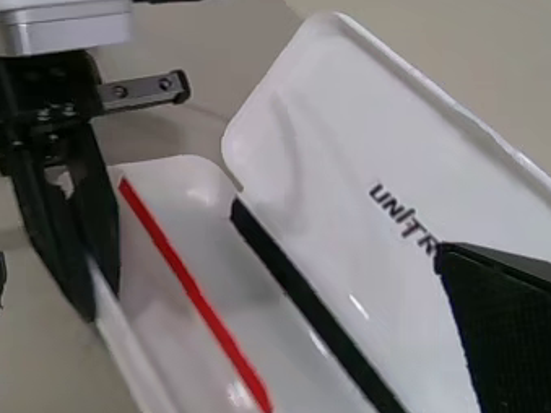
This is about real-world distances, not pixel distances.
From point (317, 321), how far is point (325, 236)? Answer in a sentence.
Answer:
That's roughly 3.6 cm.
Please compare point (173, 160) and point (33, 85) and say which is nearer to the camera. Tell me briefly.
Answer:
Point (33, 85), it seems.
distance from camera to point (95, 332)? Tell me briefly.
Answer:
Close to 24.1 cm.
Depth reading at point (317, 321)? Tell me briefly.
Answer:
Roughly 27.9 cm from the viewpoint.
